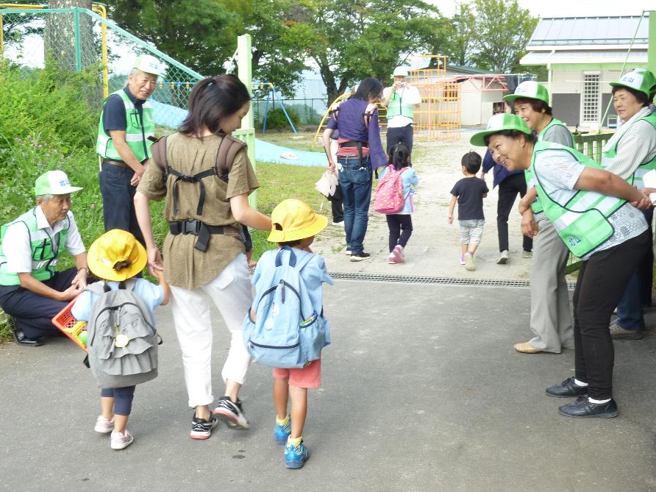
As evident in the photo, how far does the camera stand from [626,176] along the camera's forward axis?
513cm

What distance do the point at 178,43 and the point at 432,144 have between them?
9.11 m

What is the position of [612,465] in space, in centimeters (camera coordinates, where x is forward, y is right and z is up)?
(378, 133, -102)

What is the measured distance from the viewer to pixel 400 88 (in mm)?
11439

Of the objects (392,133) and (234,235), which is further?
(392,133)

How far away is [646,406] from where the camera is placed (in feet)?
14.7

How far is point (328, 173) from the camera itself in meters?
8.80

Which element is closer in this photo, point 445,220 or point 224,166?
point 224,166

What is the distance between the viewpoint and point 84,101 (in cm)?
1082

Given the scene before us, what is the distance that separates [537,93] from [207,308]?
2.49 m

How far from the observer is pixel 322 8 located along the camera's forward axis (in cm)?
3858

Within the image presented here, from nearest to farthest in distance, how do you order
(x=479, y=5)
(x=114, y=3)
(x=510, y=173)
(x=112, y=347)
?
(x=112, y=347) < (x=510, y=173) < (x=114, y=3) < (x=479, y=5)

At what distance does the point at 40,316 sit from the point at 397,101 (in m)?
6.78

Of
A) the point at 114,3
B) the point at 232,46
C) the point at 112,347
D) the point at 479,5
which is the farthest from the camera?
the point at 479,5

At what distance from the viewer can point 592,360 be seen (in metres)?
4.30

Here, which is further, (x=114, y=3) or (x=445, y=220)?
(x=114, y=3)

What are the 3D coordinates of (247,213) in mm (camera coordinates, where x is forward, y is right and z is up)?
(3877, -391, 157)

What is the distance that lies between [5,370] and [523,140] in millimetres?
3594

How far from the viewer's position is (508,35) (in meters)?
57.0

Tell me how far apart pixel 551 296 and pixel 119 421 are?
9.44 ft

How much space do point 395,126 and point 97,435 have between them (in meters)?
7.78

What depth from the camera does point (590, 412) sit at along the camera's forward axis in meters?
4.33

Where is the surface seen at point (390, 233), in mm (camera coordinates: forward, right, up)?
(8288, 650, 130)
